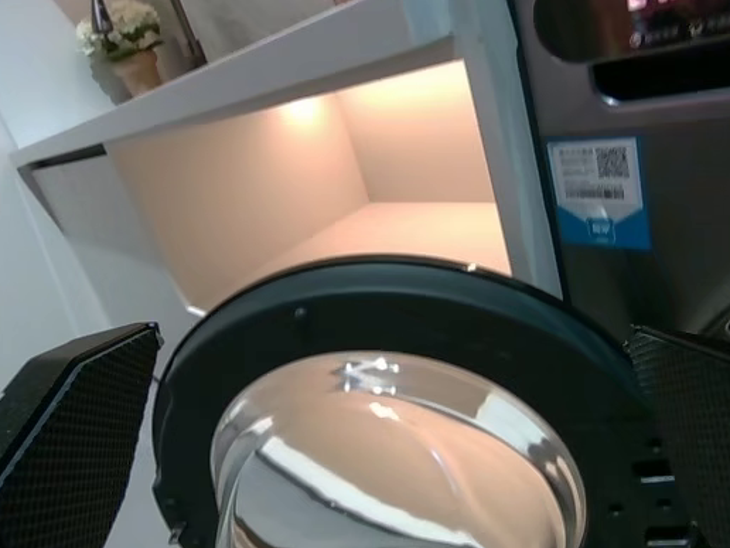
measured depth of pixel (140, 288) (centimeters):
120.2
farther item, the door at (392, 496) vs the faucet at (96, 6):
faucet
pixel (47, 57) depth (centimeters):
146.1
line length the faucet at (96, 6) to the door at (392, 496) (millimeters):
1319
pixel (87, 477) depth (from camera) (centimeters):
7.8
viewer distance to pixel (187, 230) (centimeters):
99.3
